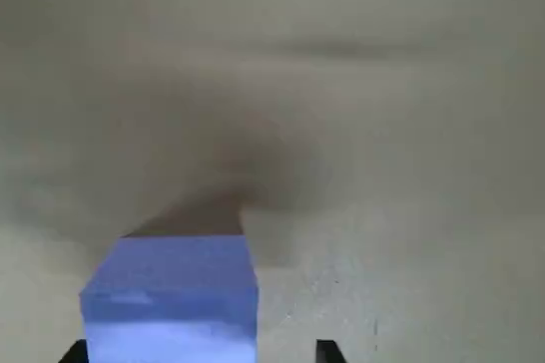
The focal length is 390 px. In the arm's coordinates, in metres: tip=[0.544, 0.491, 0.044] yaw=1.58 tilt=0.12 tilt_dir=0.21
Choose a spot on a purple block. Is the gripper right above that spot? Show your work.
Purple block: pixel (175, 337)
Spot straight below the gripper: (209, 344)
Gap right in the image ≈ -0.010 m
Gap up in the image ≈ 0.020 m
Image right, in the arm's axes = (cos(yaw), sin(yaw)) = (cos(1.58), sin(1.58)) = (-0.009, 1.000)
Image up, in the arm's axes = (-sin(yaw), cos(yaw)) = (-1.000, -0.009)
Move = gap right × image right + gap up × image up = -0.010 × (-0.009, 1.000) + 0.020 × (-1.000, -0.009) = (-0.020, -0.010) m
New position = tip + move = (0.544, 0.491) + (-0.020, -0.010) = (0.524, 0.481) m
Length of the move = √((-0.020)² + (-0.010)²) = 0.022 m
Lined up (within 0.02 m)? 0.022 ≥ 0.02, so no
